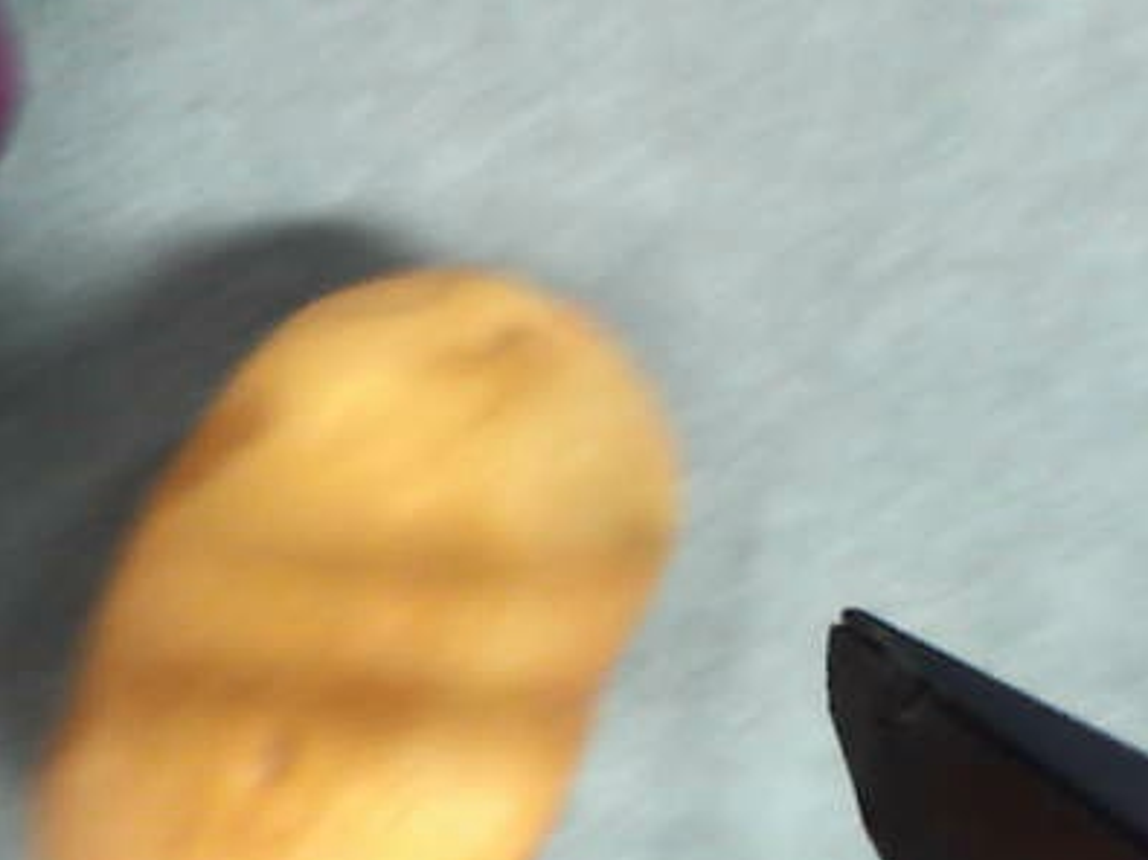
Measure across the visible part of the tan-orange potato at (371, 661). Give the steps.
Physical size ~ 5.4 cm
Edges: (129, 541), (577, 764)
Apparent size = sqrt((577 - 129)**2 + (764 - 541)**2) = 500 px
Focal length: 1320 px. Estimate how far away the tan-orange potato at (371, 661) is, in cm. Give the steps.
Distance from the camera = focal length * physical size / apparent size = 1320 * 5.4 / 500 = 14.3 cm
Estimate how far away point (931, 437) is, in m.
0.188
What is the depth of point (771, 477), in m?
0.189
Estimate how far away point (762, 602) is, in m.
0.190
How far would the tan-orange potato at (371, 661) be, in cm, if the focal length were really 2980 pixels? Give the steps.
Distance from the camera = focal length * physical size / apparent size = 2980 * 5.4 / 500 = 32.2 cm
